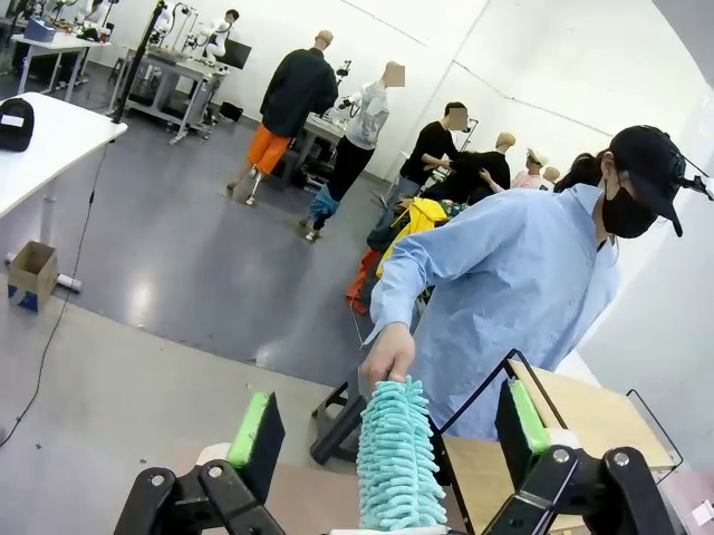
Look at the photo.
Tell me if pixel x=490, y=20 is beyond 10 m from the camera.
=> no
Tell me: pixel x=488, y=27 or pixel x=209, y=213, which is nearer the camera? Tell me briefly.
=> For pixel x=488, y=27 versus pixel x=209, y=213, closer to the camera is pixel x=209, y=213.
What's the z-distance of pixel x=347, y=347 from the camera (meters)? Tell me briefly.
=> Pixel x=347, y=347 sits 2.5 m from the camera.
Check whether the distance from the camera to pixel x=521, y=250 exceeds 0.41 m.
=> yes
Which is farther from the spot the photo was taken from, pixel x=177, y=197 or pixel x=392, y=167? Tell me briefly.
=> From the camera's viewpoint, the farther of pixel x=177, y=197 and pixel x=392, y=167 is pixel x=392, y=167.
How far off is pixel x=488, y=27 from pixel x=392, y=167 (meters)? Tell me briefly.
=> distance from pixel x=392, y=167 to pixel x=488, y=27 is roughly 2.8 m
